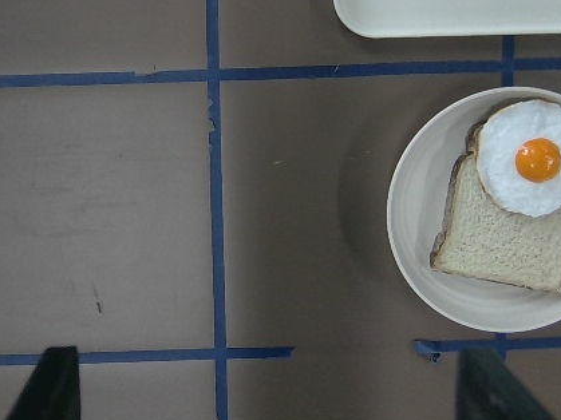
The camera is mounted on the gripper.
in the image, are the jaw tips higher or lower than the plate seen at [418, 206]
lower
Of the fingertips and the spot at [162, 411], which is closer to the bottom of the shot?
the spot at [162, 411]
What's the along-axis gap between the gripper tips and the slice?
around 34.0cm
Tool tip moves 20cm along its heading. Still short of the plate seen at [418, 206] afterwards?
yes
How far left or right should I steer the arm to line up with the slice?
22.1cm to the right
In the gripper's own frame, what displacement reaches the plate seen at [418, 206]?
15.7cm to the right, 3.6cm down, 35.6cm forward
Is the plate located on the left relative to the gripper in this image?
no
